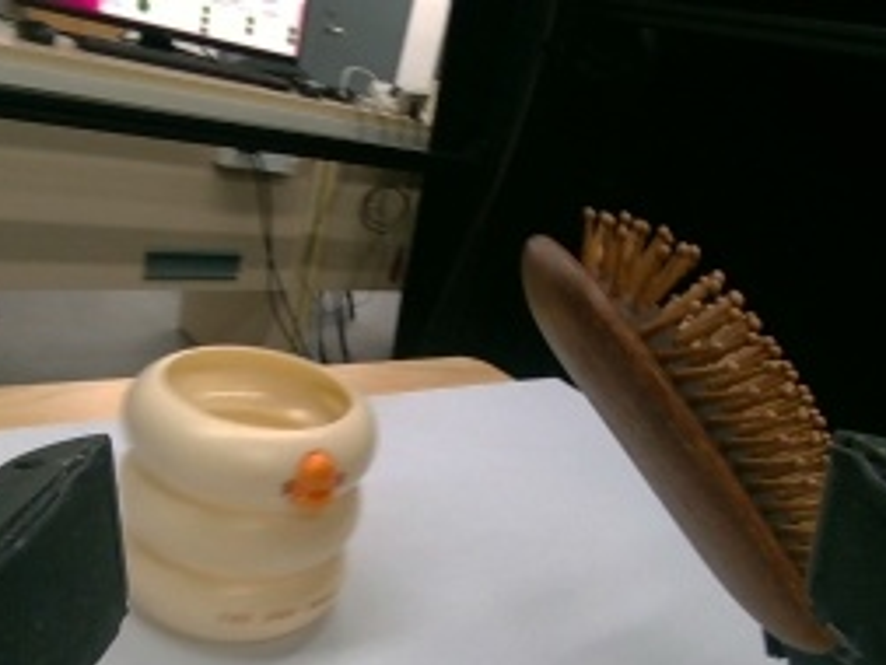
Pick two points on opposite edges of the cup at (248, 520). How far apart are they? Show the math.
Real size ≈ 12.6 cm
Edges: (248, 348), (248, 638)
Apparent size = 638 - 348 = 290 px
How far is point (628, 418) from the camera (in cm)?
18.1
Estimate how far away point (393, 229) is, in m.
1.834
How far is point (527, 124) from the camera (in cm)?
144.2
